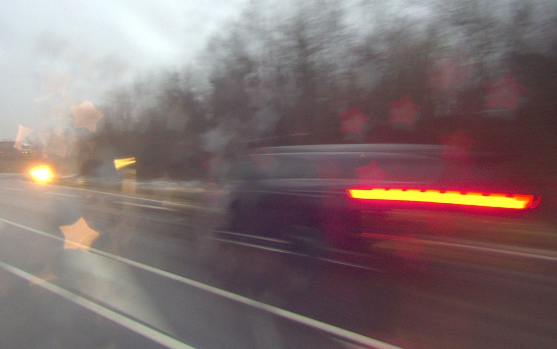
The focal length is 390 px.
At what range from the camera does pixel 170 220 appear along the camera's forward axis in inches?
925

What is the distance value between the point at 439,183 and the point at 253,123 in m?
15.8

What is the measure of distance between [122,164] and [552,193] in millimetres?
29113

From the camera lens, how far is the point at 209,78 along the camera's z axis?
3718 centimetres

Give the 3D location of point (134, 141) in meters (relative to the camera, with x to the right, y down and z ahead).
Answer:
(-10.86, -2.40, 28.24)

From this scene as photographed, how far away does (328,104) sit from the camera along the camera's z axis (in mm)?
16762

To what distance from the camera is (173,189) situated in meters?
19.6

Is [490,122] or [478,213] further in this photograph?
[490,122]

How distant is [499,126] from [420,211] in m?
9.96

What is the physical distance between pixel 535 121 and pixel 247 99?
12.1 metres

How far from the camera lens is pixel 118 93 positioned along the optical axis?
30.7m

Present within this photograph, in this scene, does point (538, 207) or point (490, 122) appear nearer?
point (538, 207)

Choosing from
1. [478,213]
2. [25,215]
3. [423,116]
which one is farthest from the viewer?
[423,116]

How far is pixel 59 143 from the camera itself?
4271 cm

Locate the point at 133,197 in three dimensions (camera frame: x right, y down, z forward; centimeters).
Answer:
(-561, 86, 1469)

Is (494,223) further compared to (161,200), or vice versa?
(161,200)

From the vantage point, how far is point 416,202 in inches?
167

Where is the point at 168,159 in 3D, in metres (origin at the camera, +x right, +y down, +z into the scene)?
(-6.81, -0.91, 23.43)

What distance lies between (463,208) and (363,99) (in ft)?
40.7

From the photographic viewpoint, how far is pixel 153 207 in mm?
11631

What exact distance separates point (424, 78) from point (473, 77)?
1573 millimetres

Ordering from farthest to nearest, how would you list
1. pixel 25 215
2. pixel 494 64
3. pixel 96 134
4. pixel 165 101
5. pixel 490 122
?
pixel 96 134 → pixel 165 101 → pixel 490 122 → pixel 494 64 → pixel 25 215

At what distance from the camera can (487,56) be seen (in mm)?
12022
